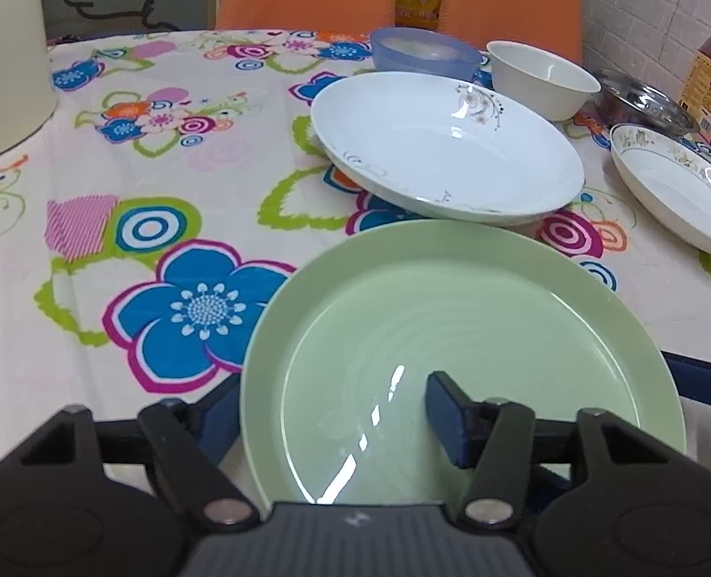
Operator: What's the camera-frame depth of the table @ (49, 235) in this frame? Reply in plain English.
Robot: From the lens, the table @ (49, 235) is about 7.9in away.
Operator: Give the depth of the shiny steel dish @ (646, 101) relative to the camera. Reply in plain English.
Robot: The shiny steel dish @ (646, 101) is at a depth of 15.7in.
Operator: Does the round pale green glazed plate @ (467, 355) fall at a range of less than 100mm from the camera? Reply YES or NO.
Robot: NO
